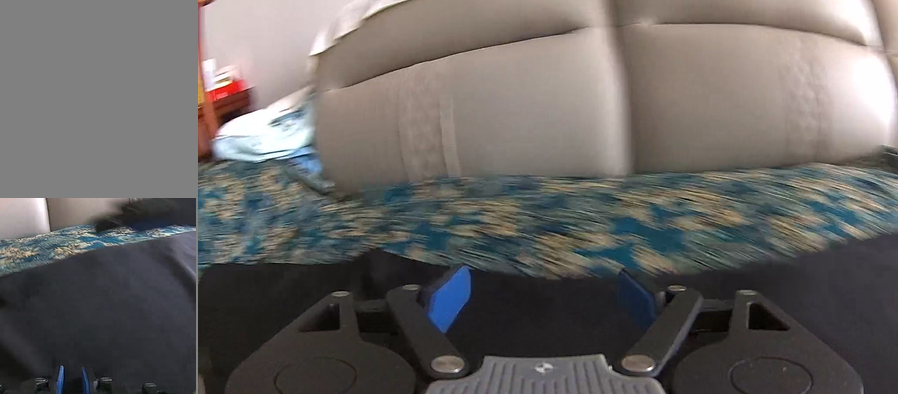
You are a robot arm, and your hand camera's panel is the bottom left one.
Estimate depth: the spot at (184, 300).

It's 9.9 inches away.

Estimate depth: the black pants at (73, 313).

It's 8.3 inches away.

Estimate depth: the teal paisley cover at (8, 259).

It's 12.7 inches away.

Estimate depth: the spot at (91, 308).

It's 8.6 inches away.

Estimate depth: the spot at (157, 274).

It's 11.3 inches away.

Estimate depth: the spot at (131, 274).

It's 10.9 inches away.

